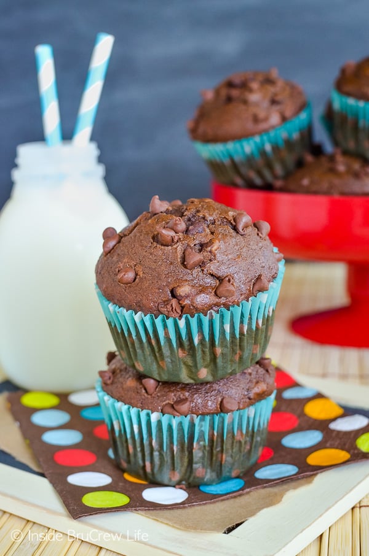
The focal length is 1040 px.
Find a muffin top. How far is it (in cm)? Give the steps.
Pixel: (186, 259)
Edge pixels: (96, 269), (280, 254)
Span in pixels = √((280 − 96)² + (269 − 254)²) = 185 px
Actual span ≈ 7.1 cm
Depth = focal length × actual span / span in pixels = 1040 × 7.1 / 185 = 39.9 cm
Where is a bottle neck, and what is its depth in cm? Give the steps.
Pixel: (56, 163)
Edge pixels: (13, 169), (103, 164)
Span in pixels = √((103 − 13)² + (169 − 164)²) = 90 px
Actual span ≈ 4.3 cm
Depth = focal length × actual span / span in pixels = 1040 × 4.3 / 90 = 49.7 cm
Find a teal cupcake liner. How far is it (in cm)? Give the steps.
Pixel: (195, 337)
Edge pixels: (116, 347), (271, 328)
Span in pixels = √((271 − 116)² + (347 − 328)²) = 156 px
Actual span ≈ 6.1 cm
Depth = focal length × actual span / span in pixels = 1040 × 6.1 / 156 = 40.7 cm
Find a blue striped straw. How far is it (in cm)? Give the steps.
Pixel: (93, 89)
Edge pixels: (79, 144), (106, 34)
Span in pixels = √((106 − 79)² + (144 − 34)²) = 113 px
Actual span ≈ 5.4 cm
Depth = focal length × actual span / span in pixels = 1040 × 5.4 / 113 = 49.7 cm
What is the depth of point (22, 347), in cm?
50.8
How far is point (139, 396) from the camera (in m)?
0.416
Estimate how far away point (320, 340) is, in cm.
60.6
